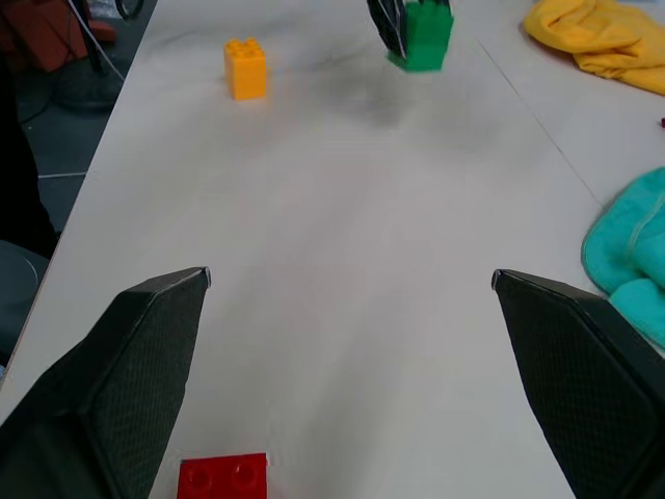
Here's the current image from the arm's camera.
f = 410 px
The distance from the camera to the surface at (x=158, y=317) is 71mm.
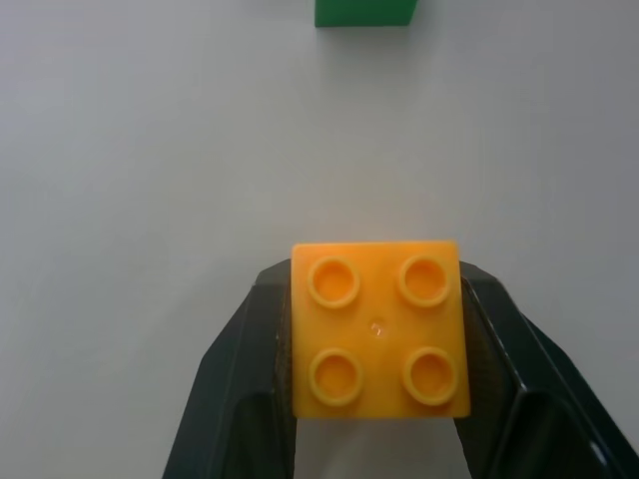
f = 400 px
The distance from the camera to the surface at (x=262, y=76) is 124mm.
